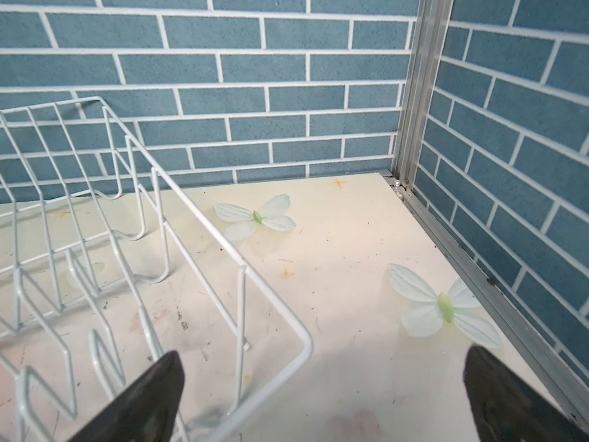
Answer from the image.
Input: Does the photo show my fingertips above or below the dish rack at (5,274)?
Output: below
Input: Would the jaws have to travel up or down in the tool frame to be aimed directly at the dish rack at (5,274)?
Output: down
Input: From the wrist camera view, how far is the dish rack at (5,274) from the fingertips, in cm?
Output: 37.5cm
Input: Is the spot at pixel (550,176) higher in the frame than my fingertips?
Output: yes
